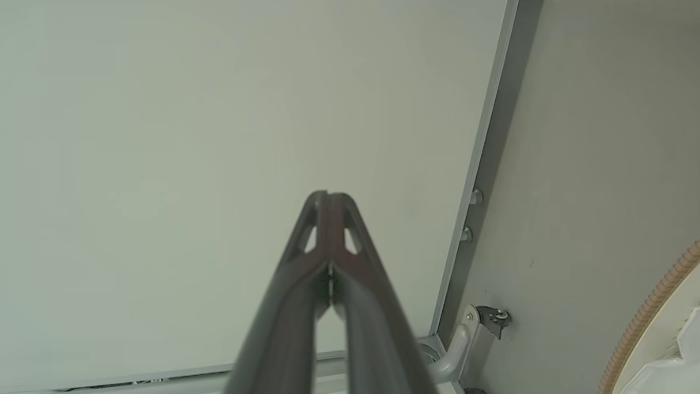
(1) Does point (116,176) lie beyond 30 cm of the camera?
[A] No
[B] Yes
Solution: B
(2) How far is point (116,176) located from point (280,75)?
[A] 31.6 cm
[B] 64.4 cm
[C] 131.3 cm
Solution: A
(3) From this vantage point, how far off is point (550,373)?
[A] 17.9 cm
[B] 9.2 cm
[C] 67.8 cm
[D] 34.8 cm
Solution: C
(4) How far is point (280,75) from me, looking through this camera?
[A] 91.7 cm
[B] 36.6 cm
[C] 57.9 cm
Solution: C
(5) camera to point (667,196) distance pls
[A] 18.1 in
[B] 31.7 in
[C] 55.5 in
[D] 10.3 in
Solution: A
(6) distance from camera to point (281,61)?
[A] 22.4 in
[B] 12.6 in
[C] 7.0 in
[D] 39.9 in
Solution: A
